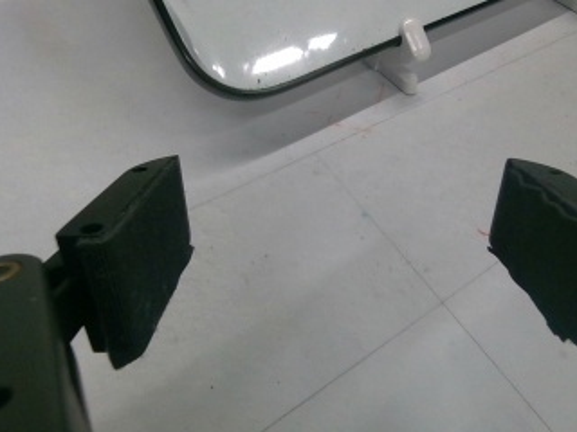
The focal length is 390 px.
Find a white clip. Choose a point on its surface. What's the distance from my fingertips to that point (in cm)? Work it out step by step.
Where the fingertips would meet: at (334, 199), depth ≈ 10.8 cm
White clip: at (390, 62), depth ≈ 22.0 cm
Forward = object depth - fingertip depth = 22.0 - 10.8 = 11.2 cm
Right of the fingertips ≈ 3.6 cm
Down from the fingertips ≈ -8.2 cm
Straight-line distance = √(forward² + right² + down²) = √(11.2² + 3.6² + (-8.2)²) = 14.3 cm
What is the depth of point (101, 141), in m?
0.194
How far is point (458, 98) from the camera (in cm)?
22.6
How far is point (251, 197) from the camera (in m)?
0.180
